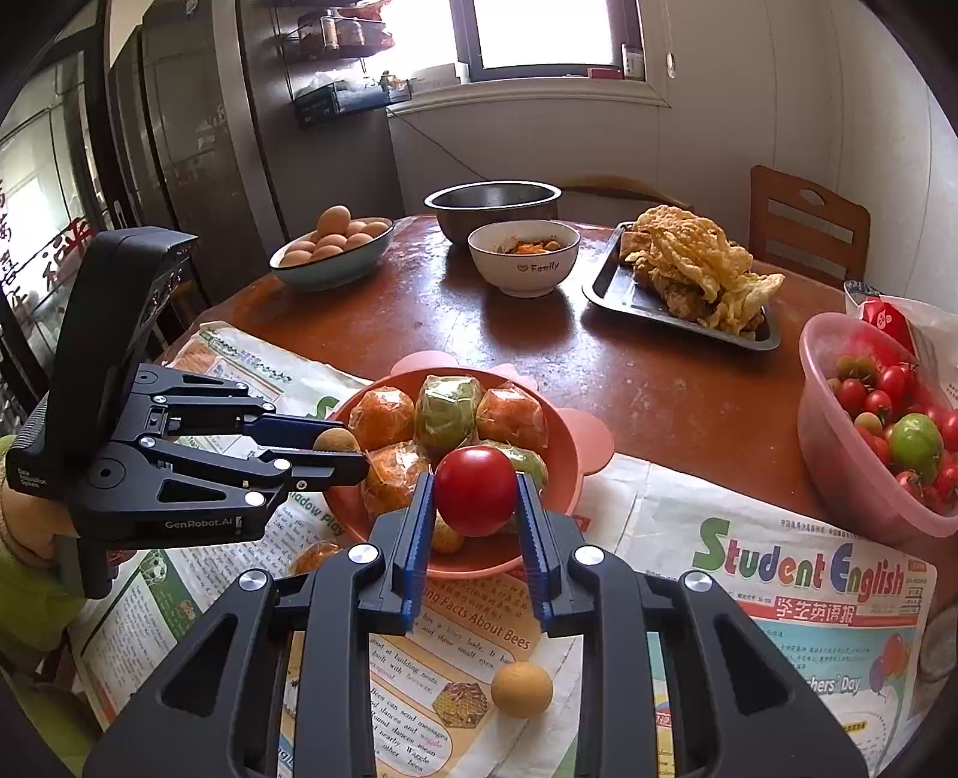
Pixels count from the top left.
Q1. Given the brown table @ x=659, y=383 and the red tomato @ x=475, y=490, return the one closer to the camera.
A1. That's the red tomato.

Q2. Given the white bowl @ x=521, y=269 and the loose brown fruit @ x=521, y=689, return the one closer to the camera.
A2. That's the loose brown fruit.

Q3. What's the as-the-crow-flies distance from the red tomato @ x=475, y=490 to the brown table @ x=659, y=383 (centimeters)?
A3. 20.7cm or so.

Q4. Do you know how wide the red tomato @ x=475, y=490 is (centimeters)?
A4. About 2.7cm.

